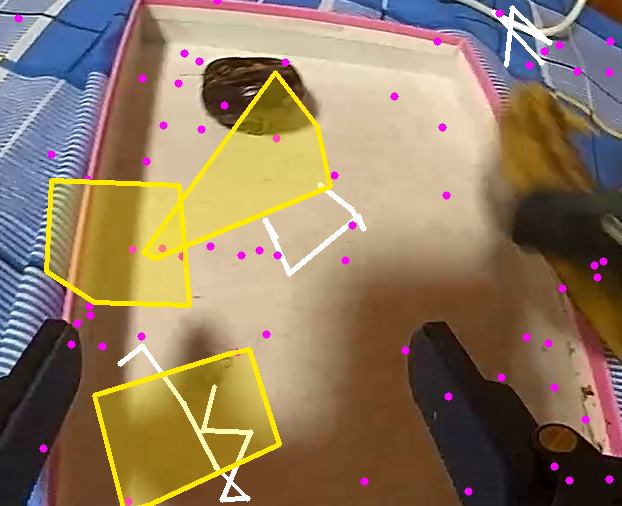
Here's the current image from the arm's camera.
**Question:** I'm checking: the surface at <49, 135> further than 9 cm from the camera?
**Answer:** Yes

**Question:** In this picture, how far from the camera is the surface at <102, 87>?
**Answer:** ~21.9 cm

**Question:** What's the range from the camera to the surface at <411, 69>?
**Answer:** ~29.4 cm

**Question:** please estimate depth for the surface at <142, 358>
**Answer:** ~17.4 cm

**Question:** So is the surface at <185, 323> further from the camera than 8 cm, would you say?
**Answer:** Yes

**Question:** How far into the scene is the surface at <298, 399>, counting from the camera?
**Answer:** ~18.1 cm

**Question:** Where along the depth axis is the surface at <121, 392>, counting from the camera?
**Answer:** ~16.6 cm

